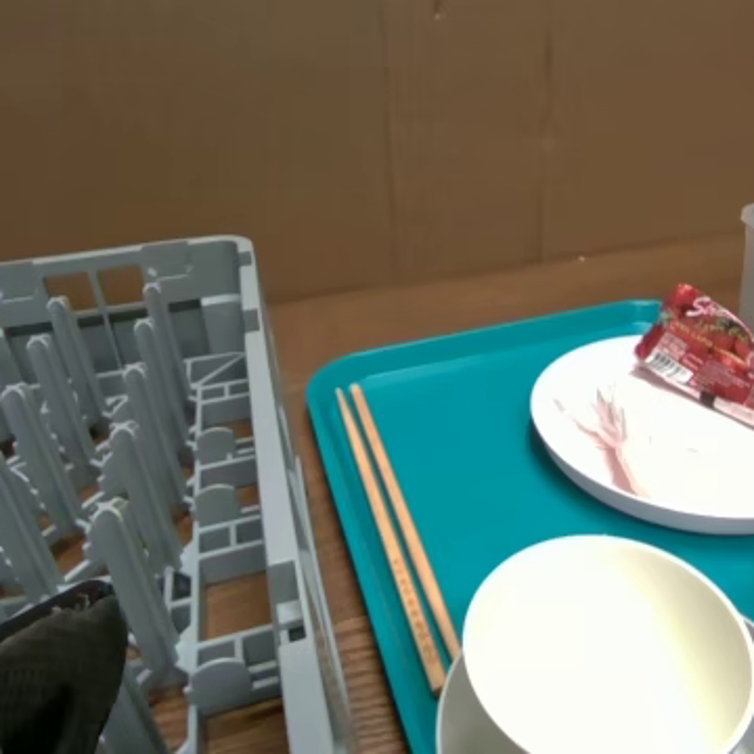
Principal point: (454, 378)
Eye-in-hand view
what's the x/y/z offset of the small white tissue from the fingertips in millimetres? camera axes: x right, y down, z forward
(94, -5, 312)
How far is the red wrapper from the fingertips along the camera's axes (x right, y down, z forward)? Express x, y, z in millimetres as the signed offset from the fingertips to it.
(175, -43, 325)
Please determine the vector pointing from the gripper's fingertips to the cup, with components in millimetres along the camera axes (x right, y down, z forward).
(44, 37, 92)
